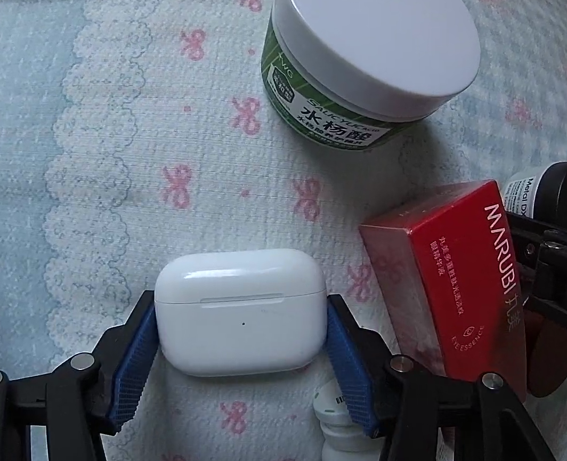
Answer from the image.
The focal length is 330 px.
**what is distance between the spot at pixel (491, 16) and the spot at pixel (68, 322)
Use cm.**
28.0

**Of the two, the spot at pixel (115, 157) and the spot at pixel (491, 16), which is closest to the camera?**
spot at pixel (115, 157)

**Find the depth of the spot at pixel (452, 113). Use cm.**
13.3

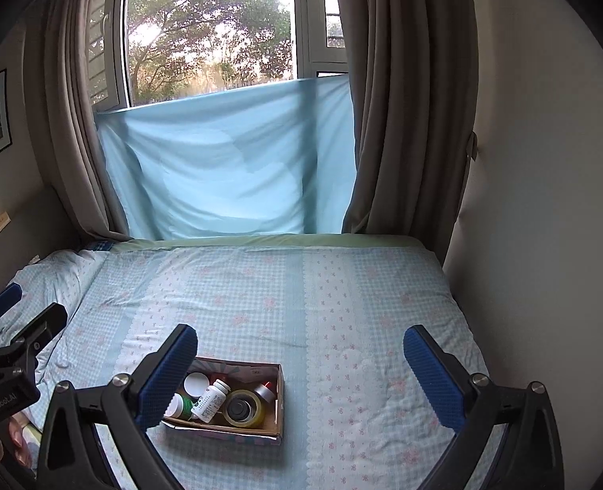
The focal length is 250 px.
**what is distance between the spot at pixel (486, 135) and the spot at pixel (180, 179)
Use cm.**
135.6

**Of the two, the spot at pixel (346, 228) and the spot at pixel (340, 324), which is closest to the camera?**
spot at pixel (340, 324)

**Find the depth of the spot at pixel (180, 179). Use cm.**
108.4

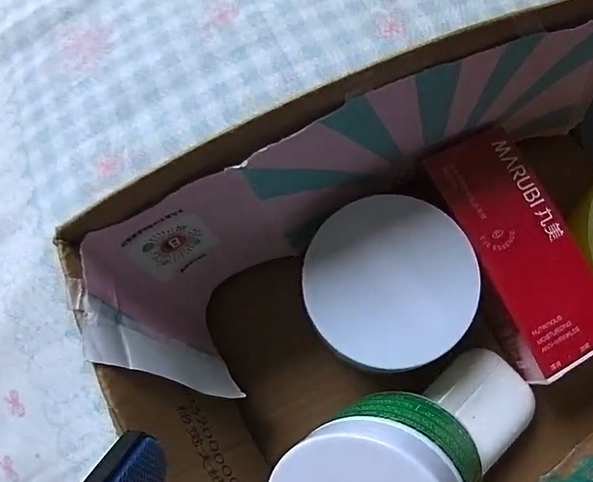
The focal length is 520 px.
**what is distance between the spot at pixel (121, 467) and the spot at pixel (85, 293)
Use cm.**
6.9

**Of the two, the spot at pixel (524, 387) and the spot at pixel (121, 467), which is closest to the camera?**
spot at pixel (121, 467)

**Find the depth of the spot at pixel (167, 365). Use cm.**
17.4

